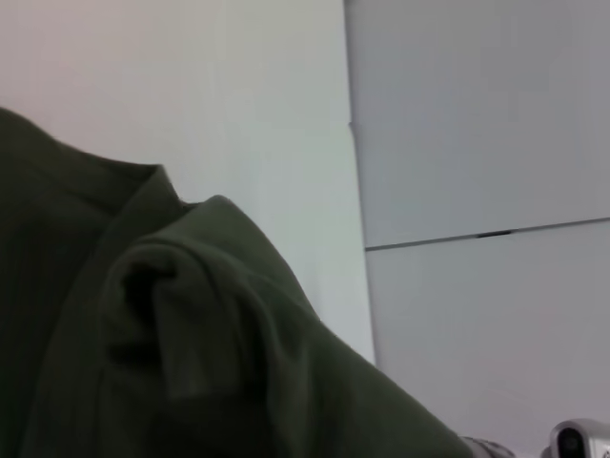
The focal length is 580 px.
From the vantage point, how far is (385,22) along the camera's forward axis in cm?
83.4

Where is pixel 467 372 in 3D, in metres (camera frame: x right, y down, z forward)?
(0.217, 0.180, 0.752)

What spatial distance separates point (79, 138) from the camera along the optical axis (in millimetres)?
300

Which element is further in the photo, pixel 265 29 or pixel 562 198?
pixel 562 198

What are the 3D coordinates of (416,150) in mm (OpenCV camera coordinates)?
(162, -113, 801)

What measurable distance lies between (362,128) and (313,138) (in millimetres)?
195

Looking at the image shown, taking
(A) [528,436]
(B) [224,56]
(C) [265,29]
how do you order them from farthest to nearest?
(A) [528,436] → (C) [265,29] → (B) [224,56]

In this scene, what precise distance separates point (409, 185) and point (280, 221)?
1.043 ft

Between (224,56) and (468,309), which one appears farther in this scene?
(468,309)

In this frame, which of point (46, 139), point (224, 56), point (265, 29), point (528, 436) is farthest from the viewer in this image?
point (528, 436)

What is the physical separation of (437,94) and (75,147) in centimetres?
60.5

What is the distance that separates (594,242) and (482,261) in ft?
0.427

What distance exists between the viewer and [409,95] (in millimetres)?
811

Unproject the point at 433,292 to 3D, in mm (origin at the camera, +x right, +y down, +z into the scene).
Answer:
(179, 80, 775)

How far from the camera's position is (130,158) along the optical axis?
337 millimetres

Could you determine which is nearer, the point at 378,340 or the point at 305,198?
the point at 305,198

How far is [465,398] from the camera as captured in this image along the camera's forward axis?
0.751 meters

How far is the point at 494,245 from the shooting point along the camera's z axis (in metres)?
0.751

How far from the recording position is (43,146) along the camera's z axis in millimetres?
271

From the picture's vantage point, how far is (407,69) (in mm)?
816

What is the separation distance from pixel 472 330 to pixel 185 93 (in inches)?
20.19

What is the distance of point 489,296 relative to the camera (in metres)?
0.749

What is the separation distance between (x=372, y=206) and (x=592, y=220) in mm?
275
